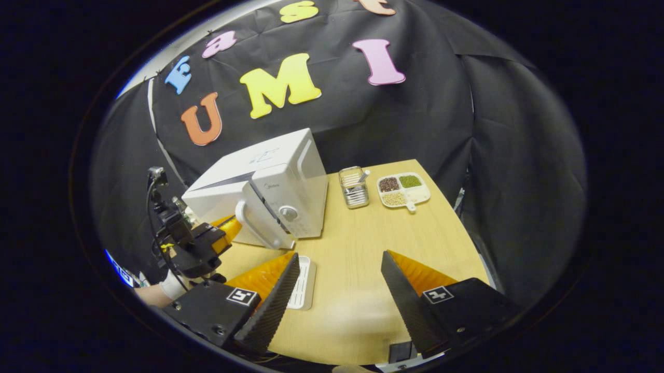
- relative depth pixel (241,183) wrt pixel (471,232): -49 cm
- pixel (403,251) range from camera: 35 cm
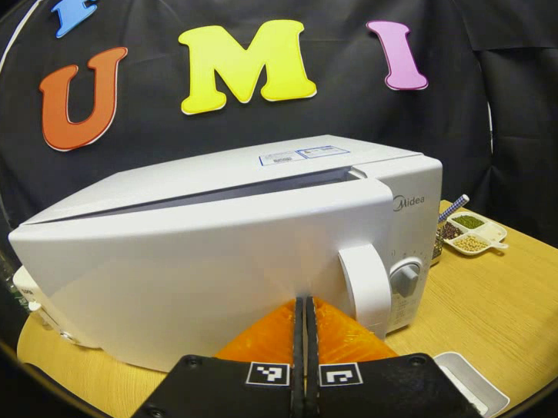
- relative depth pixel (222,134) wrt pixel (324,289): 42 cm
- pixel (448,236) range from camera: 40 cm
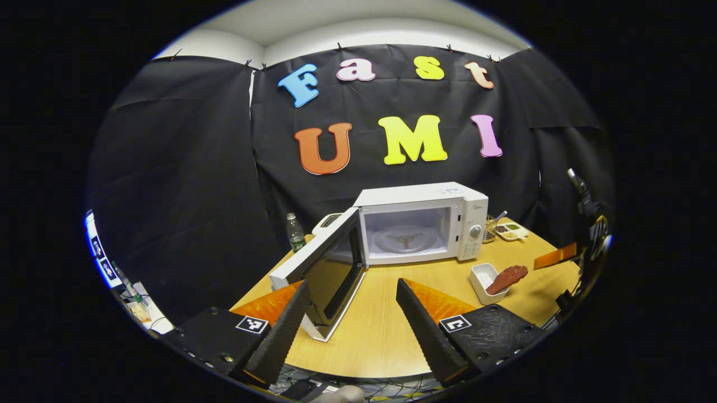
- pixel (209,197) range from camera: 64 cm
